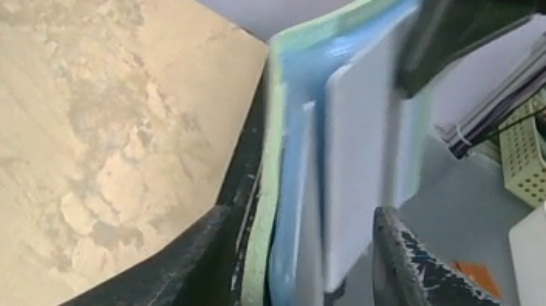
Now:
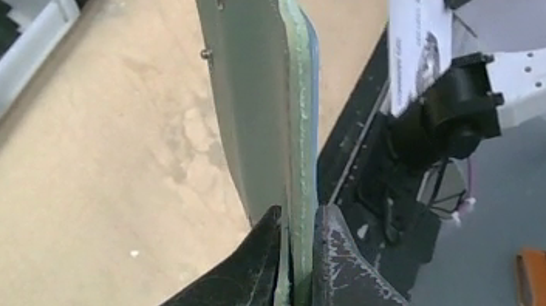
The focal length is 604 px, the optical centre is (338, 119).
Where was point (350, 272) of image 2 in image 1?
on the gripper
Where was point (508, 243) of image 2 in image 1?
hidden
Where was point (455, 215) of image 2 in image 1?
hidden
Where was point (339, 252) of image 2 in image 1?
on the gripper
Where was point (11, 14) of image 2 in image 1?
out of view
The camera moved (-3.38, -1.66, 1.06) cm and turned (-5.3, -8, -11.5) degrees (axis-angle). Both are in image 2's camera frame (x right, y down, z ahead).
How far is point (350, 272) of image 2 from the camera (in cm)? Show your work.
In image 1: it moves with the camera, so can't triangulate
Depth ≈ 9.8 cm
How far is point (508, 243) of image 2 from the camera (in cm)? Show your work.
In image 1: hidden, so can't triangulate
Depth ≈ 73.0 cm
